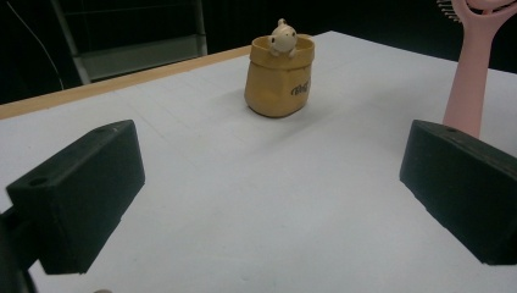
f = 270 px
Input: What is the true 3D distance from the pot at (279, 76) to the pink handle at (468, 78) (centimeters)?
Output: Roughly 17.2 cm.
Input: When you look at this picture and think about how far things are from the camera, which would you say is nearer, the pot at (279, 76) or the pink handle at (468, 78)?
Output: The pink handle.
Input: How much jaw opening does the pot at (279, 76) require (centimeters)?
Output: Roughly 7.3 cm.
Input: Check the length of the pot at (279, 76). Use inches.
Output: Roughly 4.1 in.
